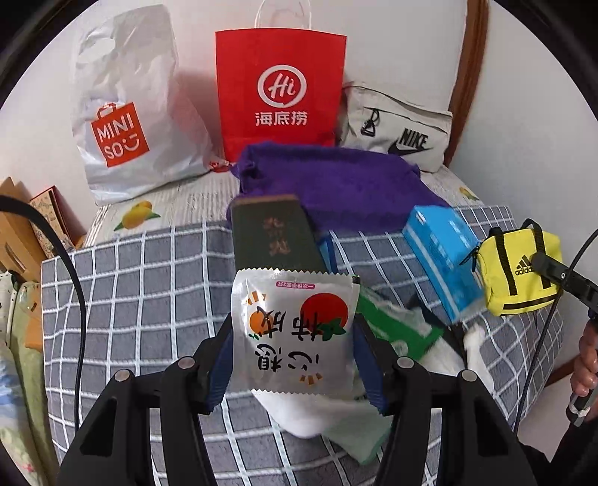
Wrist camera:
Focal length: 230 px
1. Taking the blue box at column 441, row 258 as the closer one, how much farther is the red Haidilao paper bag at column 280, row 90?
7.8cm
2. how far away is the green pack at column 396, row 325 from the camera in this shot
19.0cm
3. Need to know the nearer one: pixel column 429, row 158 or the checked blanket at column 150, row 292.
the checked blanket at column 150, row 292
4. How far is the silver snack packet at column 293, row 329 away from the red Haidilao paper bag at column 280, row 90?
39.7cm
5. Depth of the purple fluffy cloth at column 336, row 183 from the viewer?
38.5cm
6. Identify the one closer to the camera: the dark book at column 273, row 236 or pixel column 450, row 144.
the dark book at column 273, row 236
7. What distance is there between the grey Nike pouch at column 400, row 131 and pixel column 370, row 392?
51.3cm
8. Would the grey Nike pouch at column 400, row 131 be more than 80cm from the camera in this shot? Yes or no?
no
